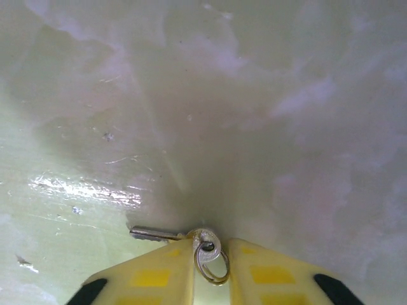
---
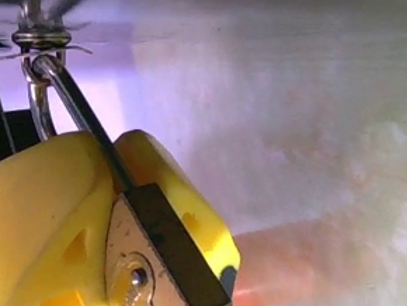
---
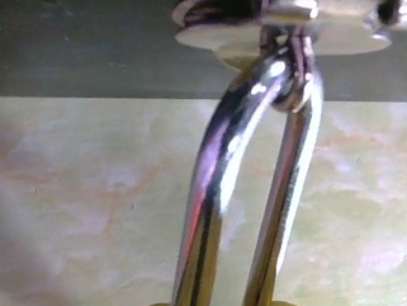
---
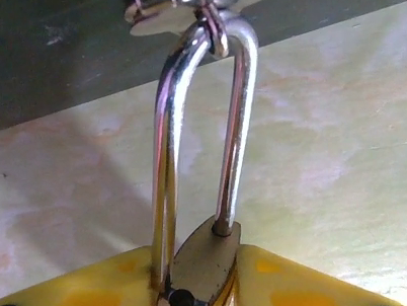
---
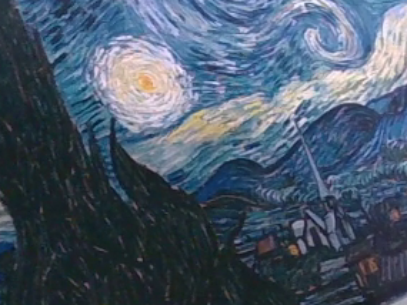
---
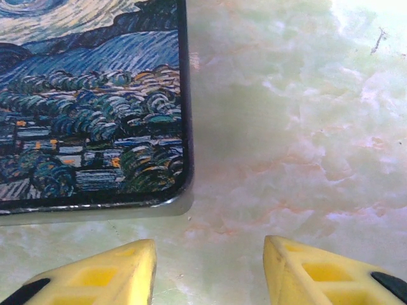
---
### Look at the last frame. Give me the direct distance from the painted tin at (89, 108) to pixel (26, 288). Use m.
0.062 meters.

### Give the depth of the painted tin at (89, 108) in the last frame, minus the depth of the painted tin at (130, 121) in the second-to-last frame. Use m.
-0.071 meters.

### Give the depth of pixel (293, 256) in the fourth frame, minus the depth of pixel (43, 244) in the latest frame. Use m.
-0.046 meters.

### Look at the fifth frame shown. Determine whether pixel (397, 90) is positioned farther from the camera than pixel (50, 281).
Yes.

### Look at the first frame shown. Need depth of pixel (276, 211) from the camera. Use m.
0.091 meters.

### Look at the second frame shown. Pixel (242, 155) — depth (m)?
0.263 meters.

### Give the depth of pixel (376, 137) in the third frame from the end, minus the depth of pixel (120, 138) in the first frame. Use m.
0.025 meters.

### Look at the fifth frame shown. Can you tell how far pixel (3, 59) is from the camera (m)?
0.157 meters.

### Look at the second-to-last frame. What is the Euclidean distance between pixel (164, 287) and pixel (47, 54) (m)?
0.074 meters.

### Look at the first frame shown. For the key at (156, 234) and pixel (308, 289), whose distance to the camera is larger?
The key at (156, 234).

